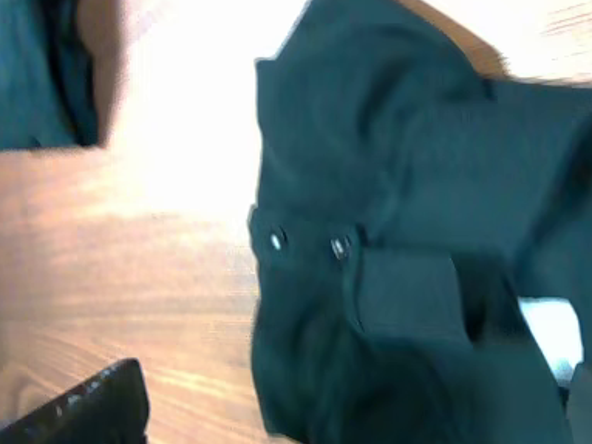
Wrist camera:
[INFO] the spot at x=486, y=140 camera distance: 7 inches
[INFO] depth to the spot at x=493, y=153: 7 inches
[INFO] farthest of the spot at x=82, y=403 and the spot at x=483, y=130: the spot at x=483, y=130
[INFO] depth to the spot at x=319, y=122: 9 inches
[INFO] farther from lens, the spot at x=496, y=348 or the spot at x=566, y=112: the spot at x=496, y=348
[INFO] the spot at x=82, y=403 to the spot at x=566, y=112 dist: 6 inches
